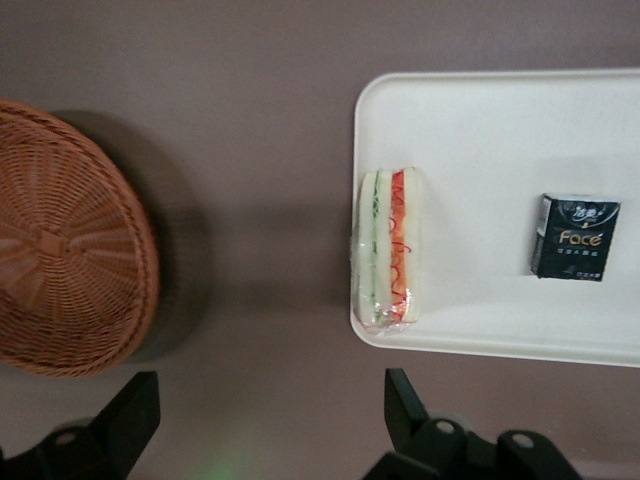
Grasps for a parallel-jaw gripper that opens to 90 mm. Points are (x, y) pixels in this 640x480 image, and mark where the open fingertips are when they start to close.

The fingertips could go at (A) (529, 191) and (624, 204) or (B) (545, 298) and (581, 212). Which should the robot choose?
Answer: A

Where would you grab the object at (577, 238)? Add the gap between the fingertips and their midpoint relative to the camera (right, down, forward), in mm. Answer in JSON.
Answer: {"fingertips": [[517, 232], [620, 230]], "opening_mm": 86, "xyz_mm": [220, -12, 347]}

